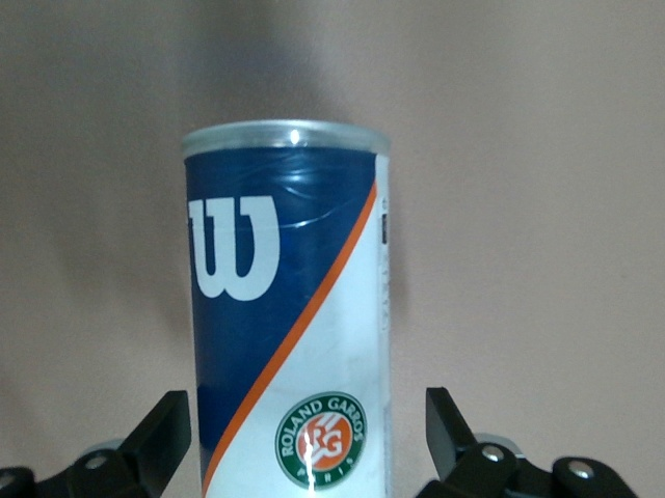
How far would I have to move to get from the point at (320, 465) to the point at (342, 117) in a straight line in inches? 5.8
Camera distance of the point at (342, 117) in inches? 7.5
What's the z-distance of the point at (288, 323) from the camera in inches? 4.4
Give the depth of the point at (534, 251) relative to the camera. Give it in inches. 8.2
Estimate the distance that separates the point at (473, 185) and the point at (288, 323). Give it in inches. 5.3
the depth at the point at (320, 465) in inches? 4.5
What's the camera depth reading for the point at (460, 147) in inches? 7.9
